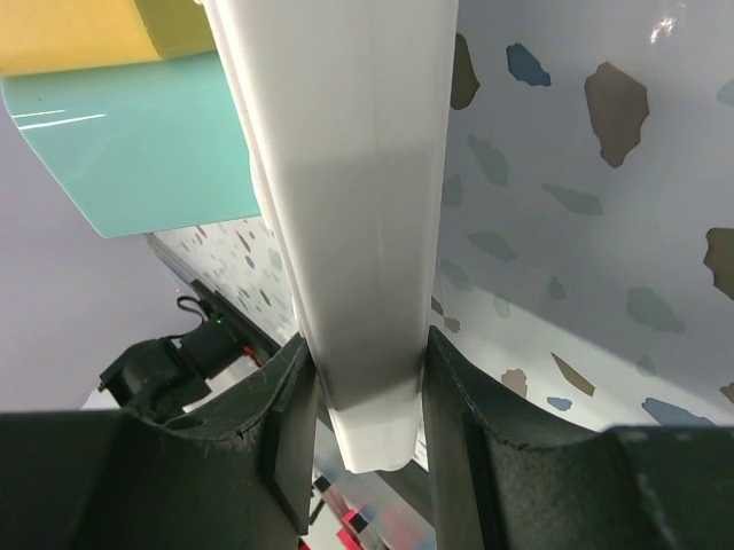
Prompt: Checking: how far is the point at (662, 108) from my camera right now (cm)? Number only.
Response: 8.2

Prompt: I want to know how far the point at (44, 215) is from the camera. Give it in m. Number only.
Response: 0.623

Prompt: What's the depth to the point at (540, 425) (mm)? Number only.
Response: 77

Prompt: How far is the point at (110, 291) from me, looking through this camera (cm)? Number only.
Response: 73.1

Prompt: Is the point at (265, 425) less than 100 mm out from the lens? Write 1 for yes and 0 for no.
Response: 1

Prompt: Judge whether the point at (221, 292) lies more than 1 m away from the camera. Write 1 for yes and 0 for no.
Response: 0

